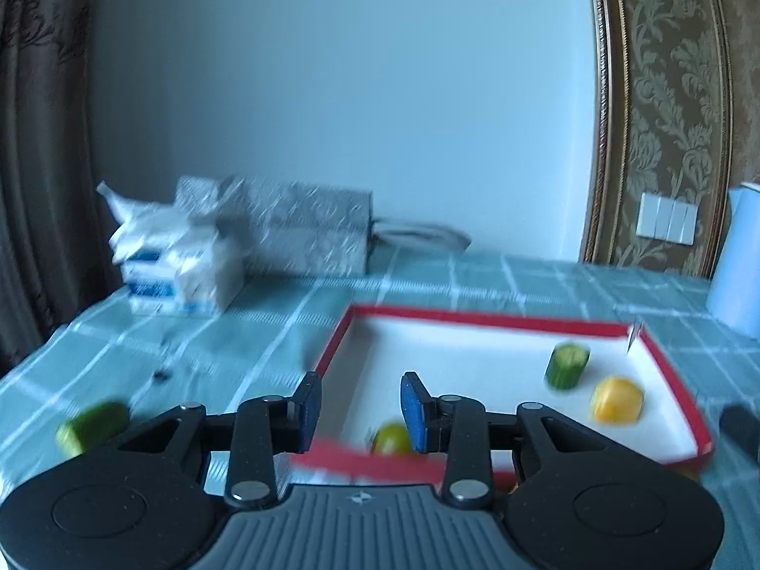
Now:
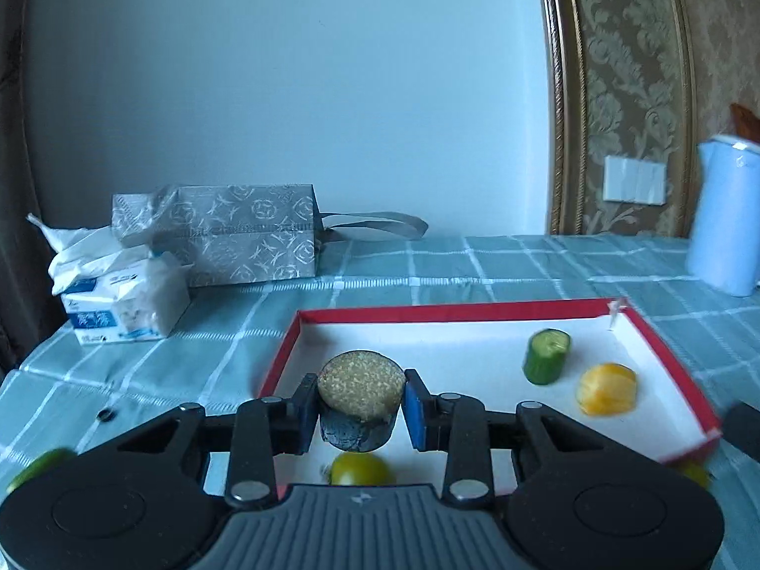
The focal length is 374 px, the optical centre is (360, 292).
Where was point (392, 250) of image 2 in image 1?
[436, 260]
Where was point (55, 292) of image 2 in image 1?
[116, 260]
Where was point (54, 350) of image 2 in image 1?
[105, 314]
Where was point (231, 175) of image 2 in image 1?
[288, 172]
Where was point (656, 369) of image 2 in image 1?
[662, 389]
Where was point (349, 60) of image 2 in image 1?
[410, 77]
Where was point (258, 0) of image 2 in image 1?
[328, 8]
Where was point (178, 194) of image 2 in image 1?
[243, 184]
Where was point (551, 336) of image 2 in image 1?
[572, 350]
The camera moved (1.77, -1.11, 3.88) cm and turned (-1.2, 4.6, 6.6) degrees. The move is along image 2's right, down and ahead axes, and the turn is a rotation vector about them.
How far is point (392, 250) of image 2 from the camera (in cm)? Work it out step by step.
In image 1: (436, 260)
Lens distortion: small
Corrected for the turn = (436, 260) rotated by (1.2, -4.6, -6.6) degrees = (401, 246)
Shift in x = 401 - 392 = 9 px, too small to triangulate
Depth ≈ 54.1 cm
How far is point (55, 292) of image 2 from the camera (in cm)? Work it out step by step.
In image 1: (116, 260)
Lens distortion: too large to triangulate
Depth ≈ 31.5 cm
